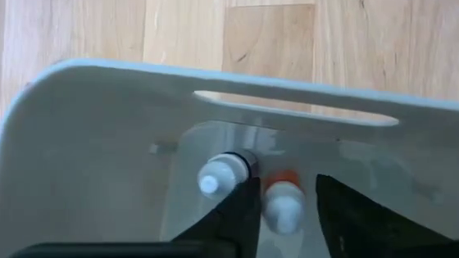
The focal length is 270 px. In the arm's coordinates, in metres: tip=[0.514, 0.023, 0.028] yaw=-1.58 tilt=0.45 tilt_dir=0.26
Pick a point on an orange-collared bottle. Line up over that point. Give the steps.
Orange-collared bottle: at (282, 206)
Going straight down, the gripper lands at: (286, 182)
Offset right in the picture ≈ -0.001 m
Offset up in the picture ≈ -0.007 m
Picture right, in the arm's axes = (cos(yaw), sin(yaw)) = (cos(-1.58), sin(-1.58)) = (-0.009, -1.000)
Picture up, in the arm's axes = (-sin(yaw), cos(yaw)) = (1.000, -0.009)
Move = offset right × picture right + offset up × picture up = -0.001 × (-0.009, -1.000) + (-0.007) × (1.000, -0.009) = (-0.007, 0.001) m
Goal = tip + move = (0.514, 0.023) + (-0.007, 0.001) = (0.507, 0.024) m
Distance to move = √((-0.007)² + 0.001²) = 0.007 m
Lined up to begin with (within 0.02 m)? 0.007 < 0.02, so yes
